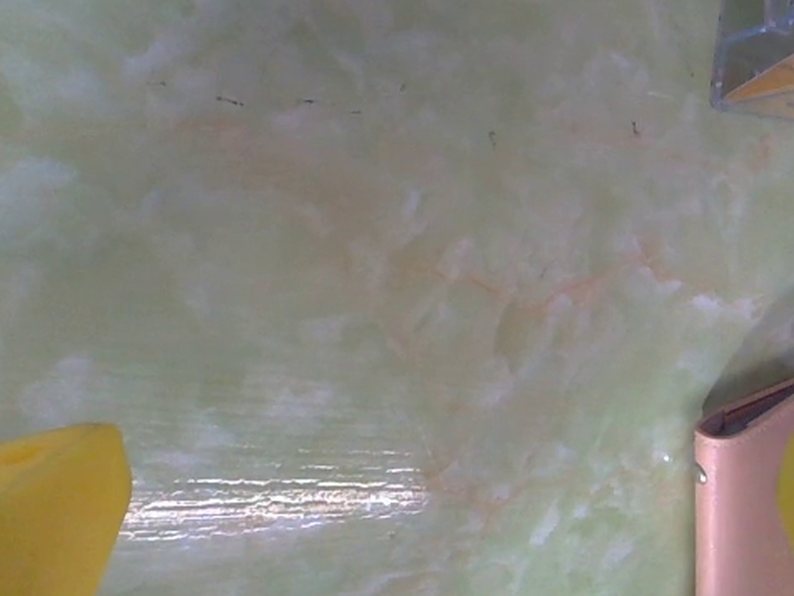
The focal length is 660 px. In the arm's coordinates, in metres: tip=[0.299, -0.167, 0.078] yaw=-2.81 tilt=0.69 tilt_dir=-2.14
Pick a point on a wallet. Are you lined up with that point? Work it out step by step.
Wallet: at (749, 573)
Going straight down, the gripper lands at: (297, 316)
Offset right in the image ≈ 0.167 m
Offset up in the image ≈ -0.118 m
Image right, in the arm's axes = (cos(yaw), sin(yaw)) = (cos(-2.81), sin(-2.81)) = (-0.946, -0.326)
Image up, in the arm's axes = (-sin(yaw), cos(yaw)) = (0.326, -0.946)
Move = offset right × image right + offset up × image up = 0.167 × (-0.946, -0.326) + (-0.118) × (0.326, -0.946) = (-0.196, 0.057) m
Target = tip + move = (0.299, -0.167) + (-0.196, 0.057) = (0.103, -0.110) m
Distance to move = √((-0.196)² + 0.057²) = 0.204 m
Lined up (within 0.02 m)? 0.204 ≥ 0.02, so no
